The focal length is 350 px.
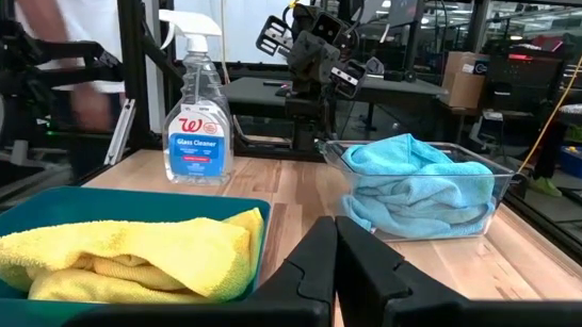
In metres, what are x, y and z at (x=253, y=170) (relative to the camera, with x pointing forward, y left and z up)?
(0.699, 0.075, -0.015)

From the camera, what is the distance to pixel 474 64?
2.46 meters

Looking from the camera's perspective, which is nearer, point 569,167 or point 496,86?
point 496,86

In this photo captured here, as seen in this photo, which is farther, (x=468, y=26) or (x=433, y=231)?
(x=468, y=26)

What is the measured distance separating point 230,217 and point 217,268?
0.09 m

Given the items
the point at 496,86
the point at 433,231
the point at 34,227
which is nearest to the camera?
the point at 34,227

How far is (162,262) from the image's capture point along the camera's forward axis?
0.27 m

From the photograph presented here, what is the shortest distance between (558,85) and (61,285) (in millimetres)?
2961

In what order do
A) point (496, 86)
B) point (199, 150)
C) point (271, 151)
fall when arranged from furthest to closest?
point (496, 86) → point (271, 151) → point (199, 150)

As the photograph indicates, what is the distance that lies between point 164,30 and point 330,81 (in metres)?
0.40

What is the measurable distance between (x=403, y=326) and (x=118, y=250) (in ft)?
0.86

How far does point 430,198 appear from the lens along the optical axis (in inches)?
17.56

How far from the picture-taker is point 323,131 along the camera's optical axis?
752 mm

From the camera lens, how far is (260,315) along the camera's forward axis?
3.4cm

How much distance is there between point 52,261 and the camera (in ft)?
0.84

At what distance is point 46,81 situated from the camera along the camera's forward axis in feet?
2.57

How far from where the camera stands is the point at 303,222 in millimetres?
509

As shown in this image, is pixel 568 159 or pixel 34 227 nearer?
pixel 34 227

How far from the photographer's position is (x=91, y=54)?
0.76 metres

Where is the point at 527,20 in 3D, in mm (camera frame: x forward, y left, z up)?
(3605, -2524, 1527)

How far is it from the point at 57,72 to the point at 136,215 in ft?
1.82

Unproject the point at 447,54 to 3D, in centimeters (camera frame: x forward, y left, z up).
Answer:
(272.9, -125.0, 86.9)

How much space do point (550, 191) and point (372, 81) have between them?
313.7cm
